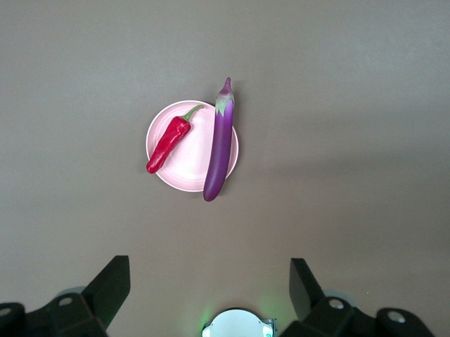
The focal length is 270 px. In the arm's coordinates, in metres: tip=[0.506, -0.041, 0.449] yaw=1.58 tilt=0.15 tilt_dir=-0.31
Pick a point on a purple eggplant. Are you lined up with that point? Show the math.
Purple eggplant: pixel (219, 150)
Where the gripper would land: (231, 155)
Offset right in the picture ≈ -0.023 m
Offset up in the picture ≈ 0.017 m
Picture right, in the arm's axes = (cos(yaw), sin(yaw)) = (cos(1.58), sin(1.58)) = (-0.009, 1.000)
Picture up, in the arm's axes = (-sin(yaw), cos(yaw)) = (-1.000, -0.009)
Move = offset right × picture right + offset up × picture up = -0.023 × (-0.009, 1.000) + 0.017 × (-1.000, -0.009) = (-0.017, -0.023) m
Target = tip + move = (0.506, -0.041) + (-0.017, -0.023) = (0.489, -0.064) m
Length of the move = √((-0.017)² + (-0.023)²) = 0.029 m
Lined up (within 0.02 m)? 0.029 ≥ 0.02, so no
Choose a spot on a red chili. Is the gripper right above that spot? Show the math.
Red chili: pixel (169, 142)
Where the gripper would land: (231, 155)
Offset right in the picture ≈ -0.128 m
Offset up in the picture ≈ 0.032 m
Picture right, in the arm's axes = (cos(yaw), sin(yaw)) = (cos(1.58), sin(1.58)) = (-0.009, 1.000)
Picture up, in the arm's axes = (-sin(yaw), cos(yaw)) = (-1.000, -0.009)
Move = offset right × picture right + offset up × picture up = -0.128 × (-0.009, 1.000) + 0.032 × (-1.000, -0.009) = (-0.031, -0.128) m
Target = tip + move = (0.506, -0.041) + (-0.031, -0.128) = (0.475, -0.169) m
Length of the move = √((-0.031)² + (-0.128)²) = 0.132 m
Lined up (within 0.02 m)? 0.132 ≥ 0.02, so no
